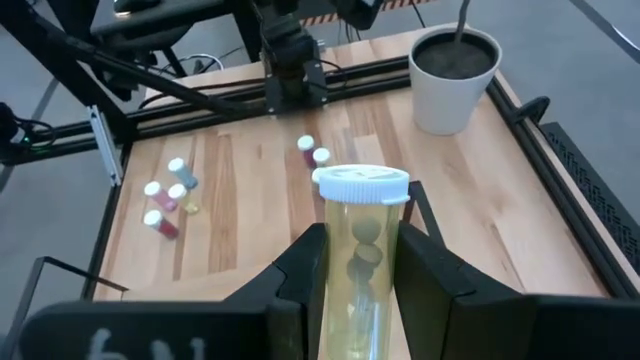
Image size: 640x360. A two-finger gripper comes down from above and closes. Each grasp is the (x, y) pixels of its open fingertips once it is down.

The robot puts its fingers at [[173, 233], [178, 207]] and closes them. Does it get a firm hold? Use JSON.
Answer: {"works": false, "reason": "slips"}

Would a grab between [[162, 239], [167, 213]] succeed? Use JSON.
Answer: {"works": true}

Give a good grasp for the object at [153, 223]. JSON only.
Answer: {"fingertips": [[151, 237], [173, 216]]}

